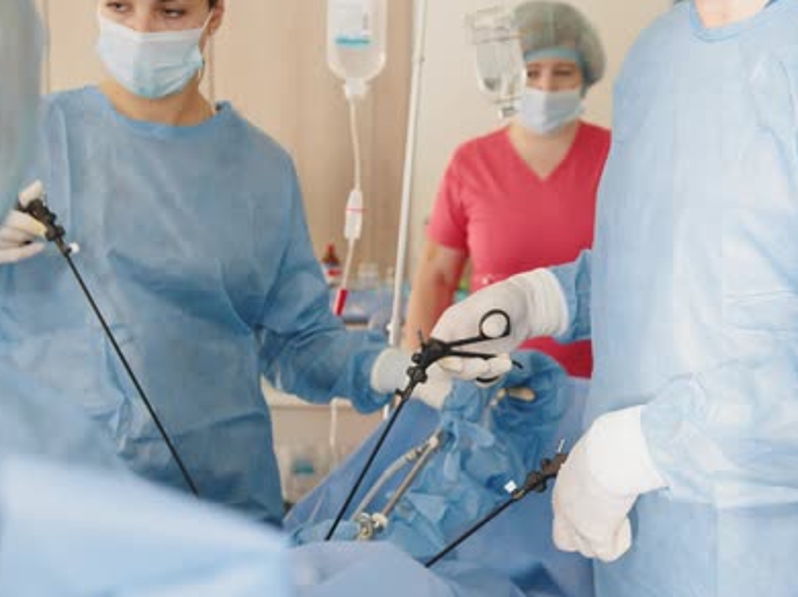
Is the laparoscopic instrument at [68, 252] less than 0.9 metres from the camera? No
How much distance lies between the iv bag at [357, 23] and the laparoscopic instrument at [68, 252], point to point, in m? 0.860 metres
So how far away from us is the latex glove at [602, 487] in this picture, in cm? 181.1 centimetres
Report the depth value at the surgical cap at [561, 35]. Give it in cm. 332.0 centimetres
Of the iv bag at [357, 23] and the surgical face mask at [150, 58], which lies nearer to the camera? The surgical face mask
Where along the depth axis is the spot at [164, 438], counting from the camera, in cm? 217.1 centimetres
